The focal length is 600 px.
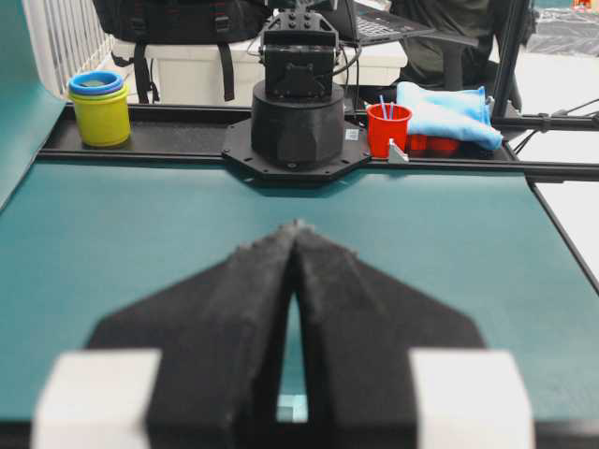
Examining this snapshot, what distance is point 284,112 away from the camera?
2.156 ft

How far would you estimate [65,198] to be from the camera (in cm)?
69.4

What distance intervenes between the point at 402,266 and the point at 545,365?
0.165 metres

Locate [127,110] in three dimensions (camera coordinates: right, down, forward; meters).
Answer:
(-0.238, -0.163, 0.880)

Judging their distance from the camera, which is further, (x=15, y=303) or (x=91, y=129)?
(x=91, y=129)

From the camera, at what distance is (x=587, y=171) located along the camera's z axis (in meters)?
0.779

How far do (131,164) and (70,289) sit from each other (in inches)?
10.20

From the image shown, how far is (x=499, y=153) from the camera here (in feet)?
2.732

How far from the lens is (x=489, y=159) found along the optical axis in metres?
0.826

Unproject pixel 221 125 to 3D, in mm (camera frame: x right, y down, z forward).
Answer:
(-100, -141, 884)

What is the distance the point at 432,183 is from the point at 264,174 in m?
0.215

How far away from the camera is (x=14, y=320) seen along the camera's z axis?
511 millimetres

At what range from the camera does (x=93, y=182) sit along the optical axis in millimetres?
730

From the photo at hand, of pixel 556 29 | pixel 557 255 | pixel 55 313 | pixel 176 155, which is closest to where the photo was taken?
pixel 55 313

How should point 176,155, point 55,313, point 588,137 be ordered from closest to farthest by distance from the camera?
point 55,313 → point 176,155 → point 588,137

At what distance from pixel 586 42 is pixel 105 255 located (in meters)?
3.208

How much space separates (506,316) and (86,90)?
56.1 centimetres

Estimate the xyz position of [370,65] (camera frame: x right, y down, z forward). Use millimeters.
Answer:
(189, -362, 1382)

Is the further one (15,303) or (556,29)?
(556,29)

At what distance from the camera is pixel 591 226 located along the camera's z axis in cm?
73.3

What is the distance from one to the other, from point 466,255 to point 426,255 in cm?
4.2

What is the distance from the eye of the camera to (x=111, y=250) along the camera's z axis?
1.987 feet

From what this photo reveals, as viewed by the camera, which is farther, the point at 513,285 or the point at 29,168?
the point at 29,168
